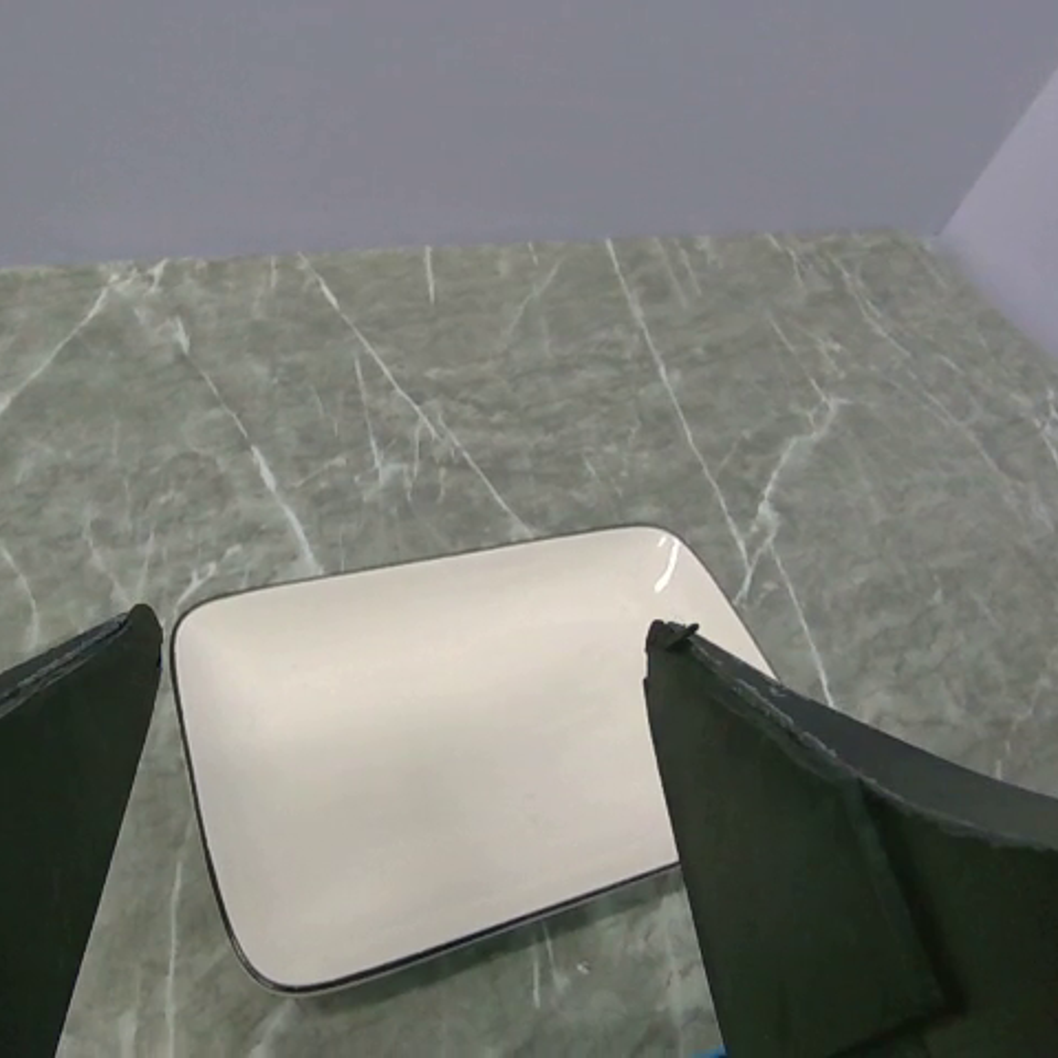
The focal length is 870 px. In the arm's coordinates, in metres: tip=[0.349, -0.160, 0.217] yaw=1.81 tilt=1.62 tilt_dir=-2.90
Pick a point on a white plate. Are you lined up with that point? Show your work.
White plate: at (419, 743)
Going straight down, the gripper lands at: (304, 946)
Error right in the image ≈ 0.038 m
Error up in the image ≈ 0.083 m
Image right, in the arm's axes = (cos(yaw), sin(yaw)) = (cos(1.81), sin(1.81)) = (-0.237, 0.972)
Image up, in the arm's axes = (-sin(yaw), cos(yaw)) = (-0.972, -0.237)
Move = error right * image right + error up * image up = 0.038 * (-0.237, 0.972) + 0.083 * (-0.972, -0.237) = (-0.090, 0.017) m
Target = tip + move = (0.349, -0.160) + (-0.090, 0.017) = (0.259, -0.143) m
Length of the move = sqrt((-0.090)^2 + 0.017^2) = 0.092 m
Lined up (within 0.02 m)? 0.092 >= 0.02, so no
